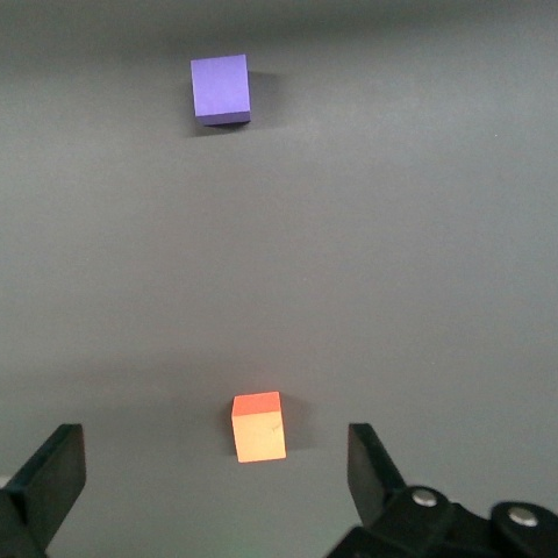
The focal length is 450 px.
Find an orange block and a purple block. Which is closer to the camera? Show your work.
Orange block: pixel (255, 415), depth ~ 55.4 cm
Purple block: pixel (219, 78), depth ~ 49.3 cm
Compare the depths: 49.3 < 55.4
Answer: purple block
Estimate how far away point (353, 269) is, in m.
0.57
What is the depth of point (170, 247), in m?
0.58
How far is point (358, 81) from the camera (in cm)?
53.8
